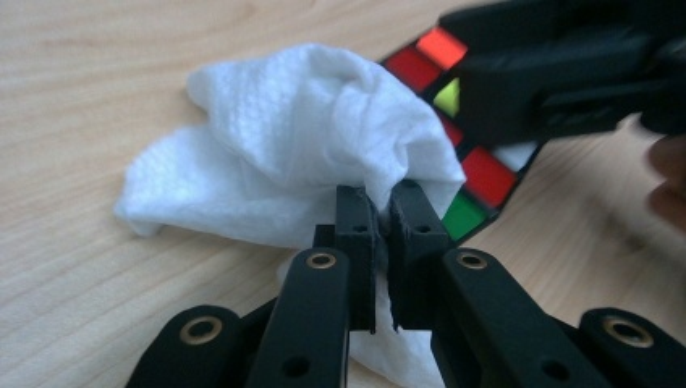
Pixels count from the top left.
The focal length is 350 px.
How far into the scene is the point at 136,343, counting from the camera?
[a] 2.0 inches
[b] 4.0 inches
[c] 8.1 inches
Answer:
[b] 4.0 inches
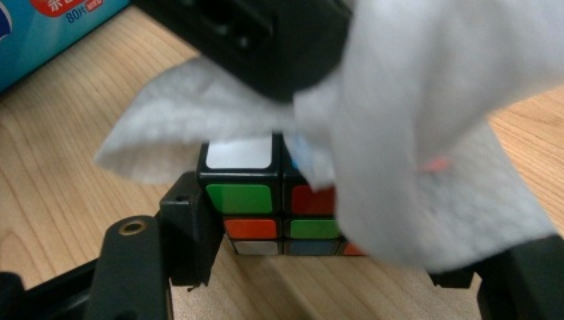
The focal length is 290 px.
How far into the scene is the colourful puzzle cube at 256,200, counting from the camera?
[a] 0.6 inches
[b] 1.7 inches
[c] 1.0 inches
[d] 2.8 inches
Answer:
[d] 2.8 inches
